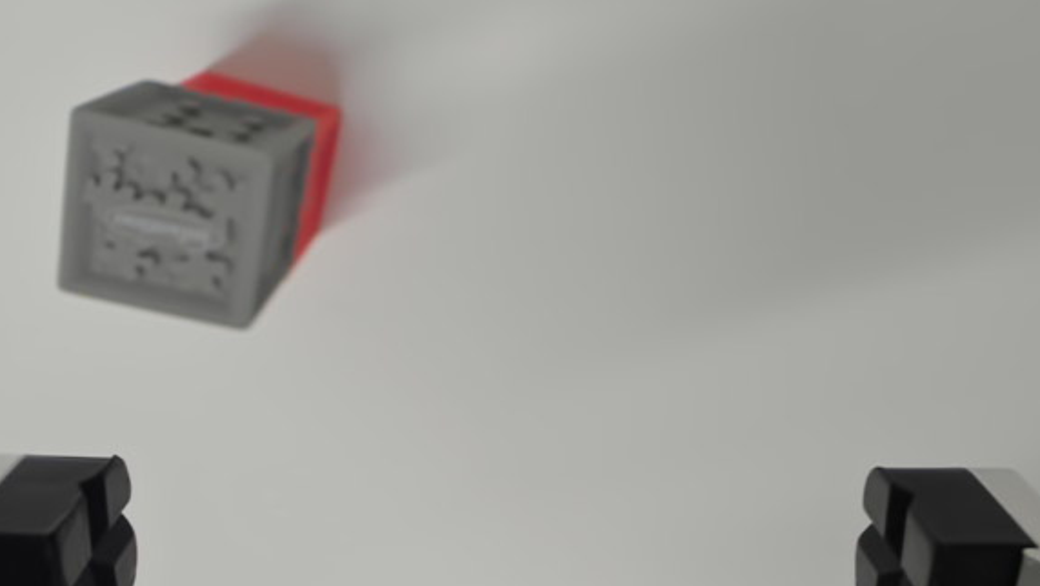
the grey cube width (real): 68 mm
